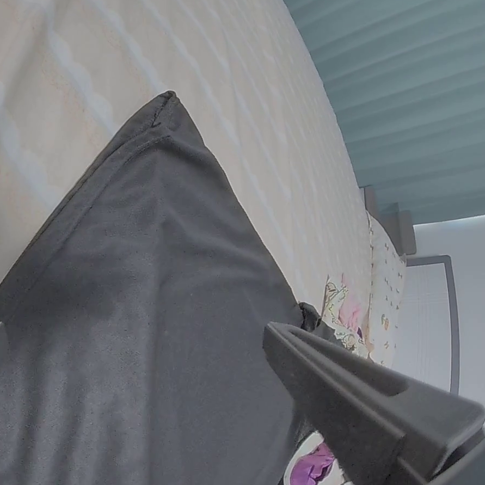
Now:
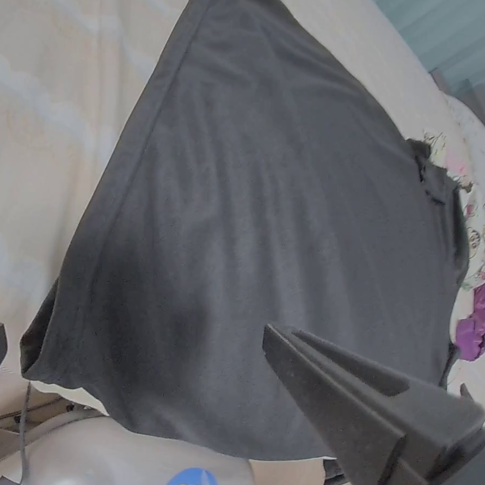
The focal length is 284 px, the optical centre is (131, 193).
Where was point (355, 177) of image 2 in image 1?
[210, 384]
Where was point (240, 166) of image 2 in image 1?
[55, 421]
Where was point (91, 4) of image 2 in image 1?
out of view
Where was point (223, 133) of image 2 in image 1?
[45, 387]
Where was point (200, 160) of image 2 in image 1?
[4, 423]
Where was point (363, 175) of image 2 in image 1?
[222, 377]
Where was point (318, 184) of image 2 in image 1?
[150, 417]
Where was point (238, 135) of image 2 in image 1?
[65, 385]
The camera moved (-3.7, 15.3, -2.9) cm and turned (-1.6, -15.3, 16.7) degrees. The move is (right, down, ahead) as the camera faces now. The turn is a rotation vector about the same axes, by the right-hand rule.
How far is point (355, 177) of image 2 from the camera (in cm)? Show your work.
In image 1: (210, 384)
Lens distortion: too large to triangulate
Estimated depth ≈ 23.2 cm
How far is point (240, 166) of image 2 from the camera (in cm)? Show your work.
In image 1: (55, 421)
Lens distortion: too large to triangulate
Estimated depth ≈ 17.4 cm
